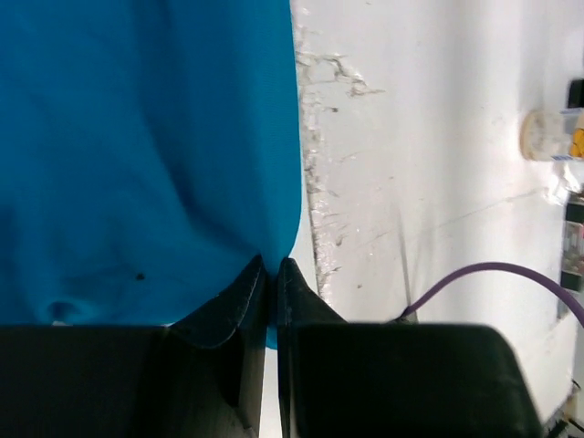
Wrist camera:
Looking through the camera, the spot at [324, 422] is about 2.9 centimeters away.
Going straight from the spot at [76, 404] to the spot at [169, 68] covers 18.5 centimeters.
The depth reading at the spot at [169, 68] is 18.3 centimeters.
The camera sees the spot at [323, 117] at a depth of 27.8 centimeters.
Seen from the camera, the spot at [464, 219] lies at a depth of 41.2 centimeters.
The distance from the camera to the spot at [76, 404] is 3.0 centimeters.
